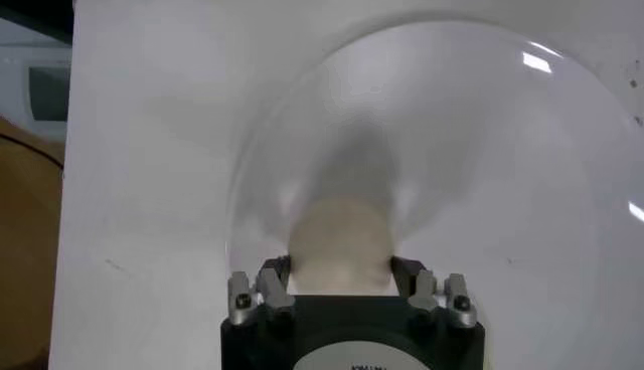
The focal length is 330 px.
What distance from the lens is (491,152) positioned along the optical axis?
255 mm

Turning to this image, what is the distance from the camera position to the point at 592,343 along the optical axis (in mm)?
252

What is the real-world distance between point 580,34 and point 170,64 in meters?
0.326

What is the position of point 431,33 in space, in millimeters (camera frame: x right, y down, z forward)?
(75, -108, 232)

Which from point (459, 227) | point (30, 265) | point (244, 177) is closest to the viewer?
point (244, 177)

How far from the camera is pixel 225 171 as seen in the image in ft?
0.842

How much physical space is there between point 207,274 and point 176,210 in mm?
56

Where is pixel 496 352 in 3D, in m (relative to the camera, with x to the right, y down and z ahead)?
(0.132, 0.129, 0.253)

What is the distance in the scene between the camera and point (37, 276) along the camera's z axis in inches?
39.06

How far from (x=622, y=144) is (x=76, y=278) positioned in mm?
428

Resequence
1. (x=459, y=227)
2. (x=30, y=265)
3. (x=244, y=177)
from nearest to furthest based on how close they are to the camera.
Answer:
(x=244, y=177) → (x=459, y=227) → (x=30, y=265)

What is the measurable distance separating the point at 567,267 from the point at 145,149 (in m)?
0.342

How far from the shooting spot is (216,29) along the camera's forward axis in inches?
10.19

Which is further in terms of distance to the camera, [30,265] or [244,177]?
[30,265]

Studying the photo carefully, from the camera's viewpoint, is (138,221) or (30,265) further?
(30,265)

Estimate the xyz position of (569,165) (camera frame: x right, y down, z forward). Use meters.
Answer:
(0.189, -0.016, 0.253)

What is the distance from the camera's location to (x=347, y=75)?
0.236 m

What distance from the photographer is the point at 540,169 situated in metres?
0.255

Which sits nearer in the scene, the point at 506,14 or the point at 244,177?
the point at 244,177

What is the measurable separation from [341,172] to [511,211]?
0.137 metres

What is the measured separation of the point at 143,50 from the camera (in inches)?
10.17

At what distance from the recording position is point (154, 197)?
0.838 feet

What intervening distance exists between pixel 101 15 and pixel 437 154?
0.939 feet
